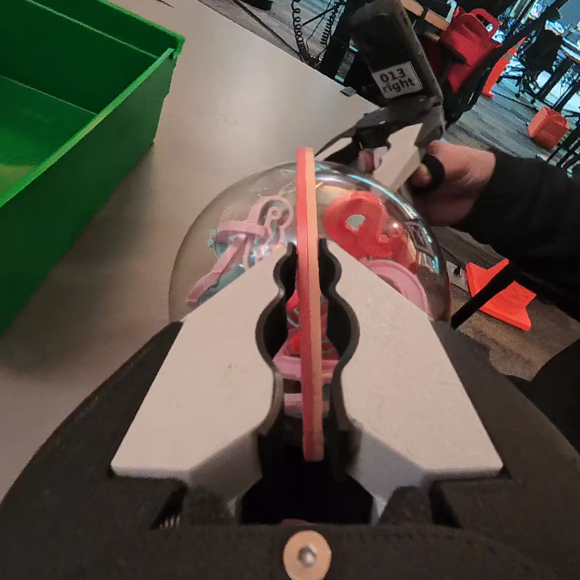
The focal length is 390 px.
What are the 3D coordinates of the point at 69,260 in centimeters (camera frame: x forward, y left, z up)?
(28.7, 15.5, 2.1)

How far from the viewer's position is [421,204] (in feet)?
1.23

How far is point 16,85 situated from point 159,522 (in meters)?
0.47

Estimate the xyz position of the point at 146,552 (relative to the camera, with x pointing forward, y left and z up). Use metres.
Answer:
(0.051, 0.018, -0.034)

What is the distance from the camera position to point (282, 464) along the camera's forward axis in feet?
0.80

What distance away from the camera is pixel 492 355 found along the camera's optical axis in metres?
1.52

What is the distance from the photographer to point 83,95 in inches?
15.35

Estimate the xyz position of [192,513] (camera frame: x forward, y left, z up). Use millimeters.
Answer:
(58, 14, -33)

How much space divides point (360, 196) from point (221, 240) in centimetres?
6.6

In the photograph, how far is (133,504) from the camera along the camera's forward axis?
6.0 centimetres

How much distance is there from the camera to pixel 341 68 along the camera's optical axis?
283.2 cm

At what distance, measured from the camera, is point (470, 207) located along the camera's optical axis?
1.243 ft

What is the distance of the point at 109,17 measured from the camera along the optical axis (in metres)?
0.34

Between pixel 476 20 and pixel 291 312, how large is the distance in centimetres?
218.4

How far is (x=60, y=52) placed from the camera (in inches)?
14.51

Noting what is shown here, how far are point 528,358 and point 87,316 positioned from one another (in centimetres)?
178.8

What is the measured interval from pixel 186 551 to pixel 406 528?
29 millimetres
